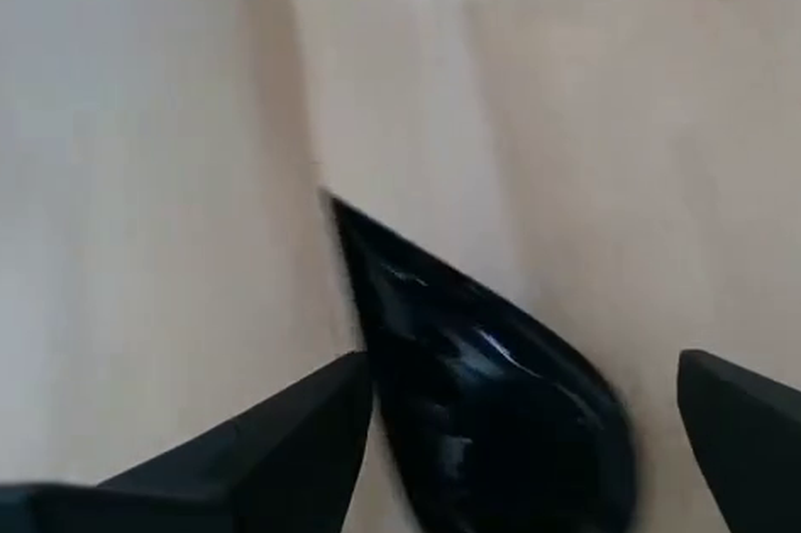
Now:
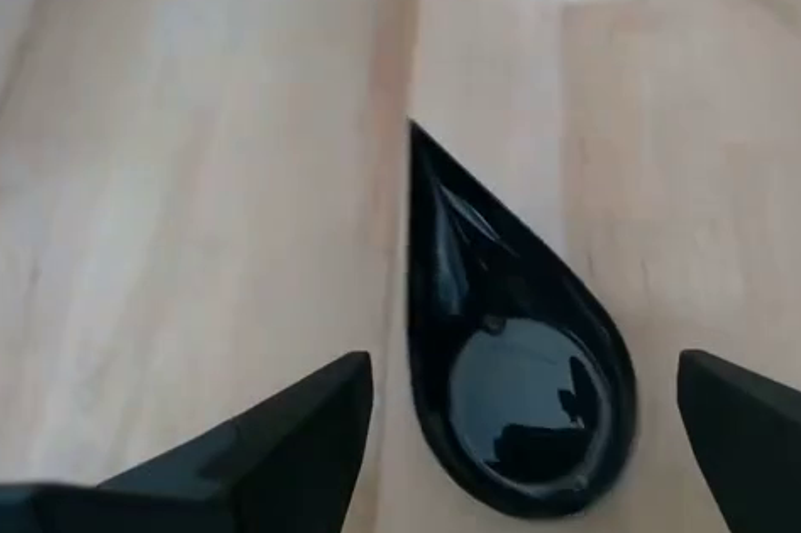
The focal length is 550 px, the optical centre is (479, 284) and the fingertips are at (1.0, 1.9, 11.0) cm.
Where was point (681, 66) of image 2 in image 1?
[606, 52]
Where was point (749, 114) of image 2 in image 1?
[685, 96]
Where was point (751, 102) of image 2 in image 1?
[685, 83]
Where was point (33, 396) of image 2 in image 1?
out of view
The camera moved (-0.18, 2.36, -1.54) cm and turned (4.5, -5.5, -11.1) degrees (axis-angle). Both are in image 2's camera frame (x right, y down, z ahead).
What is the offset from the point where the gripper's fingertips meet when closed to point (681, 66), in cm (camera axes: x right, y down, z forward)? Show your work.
Same point in image 1: (606, 52)
Lens distortion: small
Corrected for the turn = (606, 52) rotated by (-4.5, 5.5, 11.1) degrees = (697, 128)
Parallax in y = 128 - 66 = 62 px
Pixels from centre = 128 - 284 = -156 px
Depth = (focal length · move down - pixels from centre · move ahead) / parallax = (550 · 2.36 - (-156) · (-1.54)) / 62 = (1298 - 240.24) / 62 = 1057.76 / 62 = 17.1 cm
Right of the camera = (x - centre x) · depth / focal length = (681 - 479) · 17.1 / 550 = 6.3 cm
Down from the camera = (y - centre y) · depth / focal length = (66 - 284) · 17.1 / 550 = -6.8 cm
Offset = (right, down, depth) - fingertips = (6.3, -6.8, 17.1) - (1.0, 1.9, 11.0) = (5.3, -8.7, 6.1) cm
Would closing now pinch that exact spot? no
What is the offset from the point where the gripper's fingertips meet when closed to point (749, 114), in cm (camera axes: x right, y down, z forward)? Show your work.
Same point in image 1: (685, 96)
Lens distortion: small
Corrected for the turn = (685, 96) rotated by (-4.5, 5.5, 11.1) degrees = (772, 185)
Parallax in y = 185 - 114 = 71 px
Pixels from centre = 185 - 284 = -99 px
Depth = (focal length · move down - pixels from centre · move ahead) / parallax = (550 · 2.36 - (-99) · (-1.54)) / 71 = (1298 - 152.46) / 71 = 1145.54 / 71 = 16.1 cm
Right of the camera = (x - centre x) · depth / focal length = (749 - 479) · 16.1 / 550 = 7.9 cm
Down from the camera = (y - centre y) · depth / focal length = (114 - 284) · 16.1 / 550 = -5.0 cm
Offset = (right, down, depth) - fingertips = (7.9, -5.0, 16.1) - (1.0, 1.9, 11.0) = (6.9, -6.9, 5.1) cm
Would closing now pinch that exact spot? no
